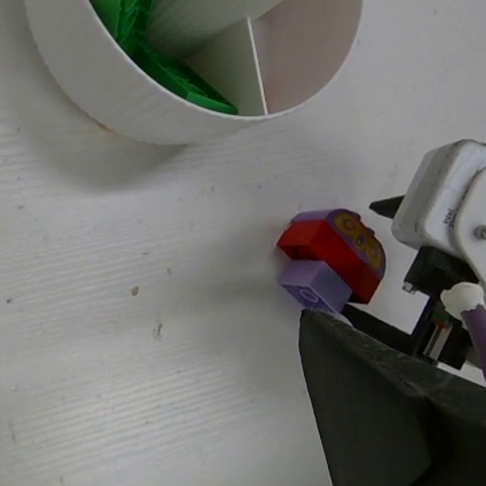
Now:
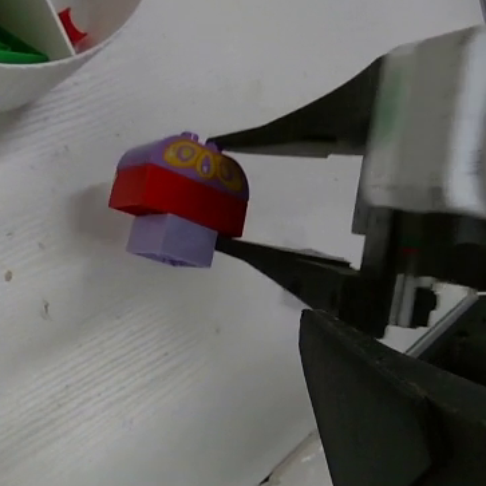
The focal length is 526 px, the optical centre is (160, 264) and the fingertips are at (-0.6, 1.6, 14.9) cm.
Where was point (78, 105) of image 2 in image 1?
[230, 153]
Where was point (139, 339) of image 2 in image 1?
[232, 380]
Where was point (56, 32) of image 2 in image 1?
[256, 92]
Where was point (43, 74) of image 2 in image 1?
[225, 123]
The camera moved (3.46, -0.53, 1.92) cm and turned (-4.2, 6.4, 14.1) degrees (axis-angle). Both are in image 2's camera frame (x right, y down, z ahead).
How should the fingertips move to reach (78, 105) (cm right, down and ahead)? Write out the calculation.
Same point in image 1: (230, 153)
Lens distortion: small
With the camera's turn undone = (230, 153) rotated by (4.2, -6.4, -14.1) degrees = (138, 106)
Parallax in x = 138 - 78 = 60 px
Pixels from centre = 138 - 160 = -22 px
Depth = (focal length * move right - pixels from centre * move ahead) / parallax = (526 * 3.46 - (-22) * 1.92) / 60 = (1819.96 - (-42.24)) / 60 = 1862.2 / 60 = 31.0 cm
Right of the camera = (x - centre x) * depth / focal length = (78 - 160) * 31.0 / 526 = -4.8 cm
Down from the camera = (y - centre y) * depth / focal length = (105 - 264) * 31.0 / 526 = -9.4 cm
Offset = (right, down, depth) - fingertips = (-4.8, -9.4, 31.0) - (-0.6, 1.6, 14.9) = (-4.2, -11.0, 16.1) cm
Between the fingers? no
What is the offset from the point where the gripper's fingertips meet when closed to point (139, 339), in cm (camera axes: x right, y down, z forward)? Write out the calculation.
Same point in image 1: (232, 380)
Lens distortion: small
With the camera's turn undone = (232, 380) rotated by (4.2, -6.4, -14.1) degrees = (194, 326)
Parallax in x = 194 - 139 = 55 px
Pixels from centre = 194 - 160 = 34 px
Depth = (focal length * move right - pixels from centre * move ahead) / parallax = (526 * 3.46 - 34 * 1.92) / 55 = (1819.96 - 65.28) / 55 = 1754.68 / 55 = 31.9 cm
Right of the camera = (x - centre x) * depth / focal length = (139 - 160) * 31.9 / 526 = -1.3 cm
Down from the camera = (y - centre y) * depth / focal length = (339 - 264) * 31.9 / 526 = 4.5 cm
Offset = (right, down, depth) - fingertips = (-1.3, 4.5, 31.9) - (-0.6, 1.6, 14.9) = (-0.7, 2.9, 17.0) cm
Between the fingers? no
